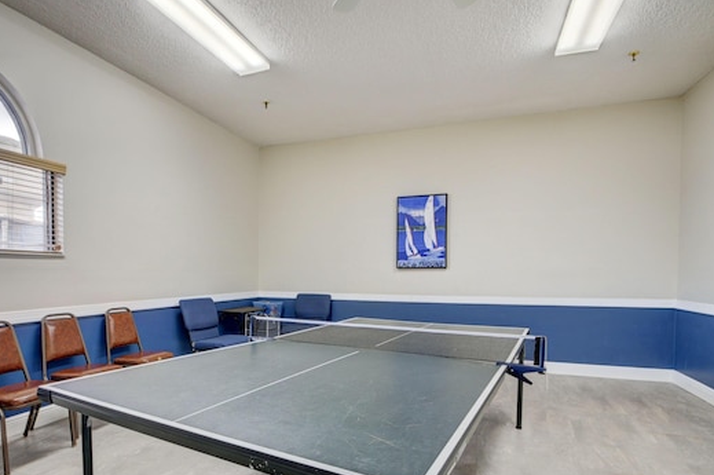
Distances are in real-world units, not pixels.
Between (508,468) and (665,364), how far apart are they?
314 cm

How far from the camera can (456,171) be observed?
5.16m

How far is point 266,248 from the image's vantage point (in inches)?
233

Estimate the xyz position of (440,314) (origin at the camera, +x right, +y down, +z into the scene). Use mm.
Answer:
(1053, 989, 4997)

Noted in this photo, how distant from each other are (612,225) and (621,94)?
1403mm

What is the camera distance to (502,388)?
157 inches

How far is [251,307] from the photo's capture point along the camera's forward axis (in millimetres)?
5108

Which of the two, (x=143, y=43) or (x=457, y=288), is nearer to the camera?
(x=143, y=43)

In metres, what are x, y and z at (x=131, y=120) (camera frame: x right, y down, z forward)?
(-2.23, -1.15, 3.78)

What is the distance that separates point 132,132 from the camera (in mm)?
3800

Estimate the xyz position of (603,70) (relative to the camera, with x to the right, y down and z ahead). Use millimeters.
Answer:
(2280, -1541, 3854)

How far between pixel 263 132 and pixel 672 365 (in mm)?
5582

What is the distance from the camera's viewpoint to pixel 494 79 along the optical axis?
397cm

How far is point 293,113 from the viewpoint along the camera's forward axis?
15.6ft

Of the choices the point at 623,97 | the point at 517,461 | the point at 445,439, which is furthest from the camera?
the point at 623,97

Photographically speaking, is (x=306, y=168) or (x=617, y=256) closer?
(x=617, y=256)

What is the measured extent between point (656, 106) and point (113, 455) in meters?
6.05

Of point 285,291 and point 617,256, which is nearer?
point 617,256

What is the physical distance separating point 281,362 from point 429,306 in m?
3.35

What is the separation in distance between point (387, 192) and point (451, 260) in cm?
127

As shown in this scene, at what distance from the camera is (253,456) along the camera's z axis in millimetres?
968

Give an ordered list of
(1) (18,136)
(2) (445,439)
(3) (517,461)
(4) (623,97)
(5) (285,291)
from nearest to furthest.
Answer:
(2) (445,439) < (3) (517,461) < (1) (18,136) < (4) (623,97) < (5) (285,291)

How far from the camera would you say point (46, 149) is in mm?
3013
